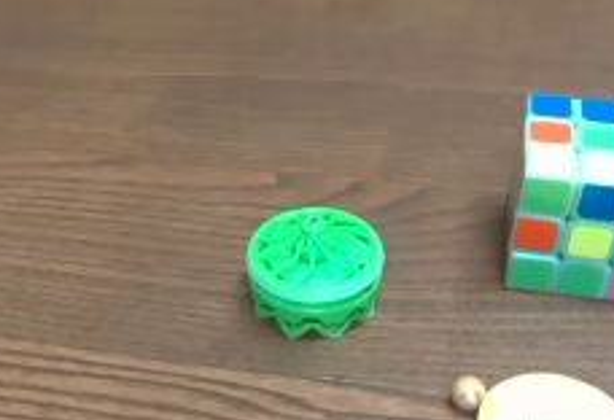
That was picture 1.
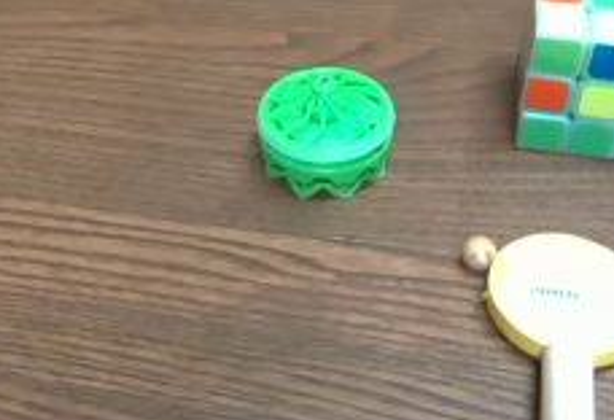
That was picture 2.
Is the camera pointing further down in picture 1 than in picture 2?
no
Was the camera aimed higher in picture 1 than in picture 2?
yes
